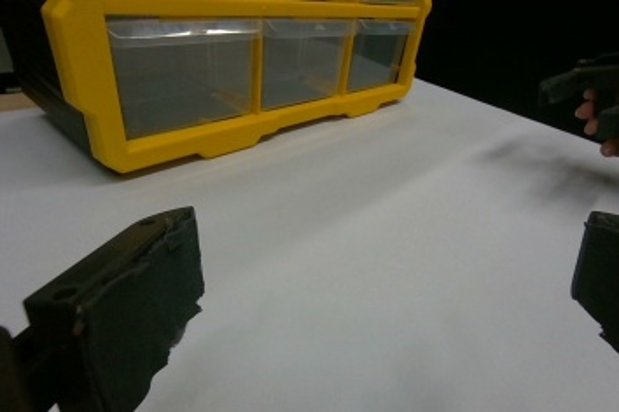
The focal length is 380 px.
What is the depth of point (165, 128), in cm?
28.9
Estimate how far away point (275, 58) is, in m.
0.34
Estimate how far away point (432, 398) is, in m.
0.18
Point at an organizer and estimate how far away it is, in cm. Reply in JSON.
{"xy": [186, 75], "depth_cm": 28.3}
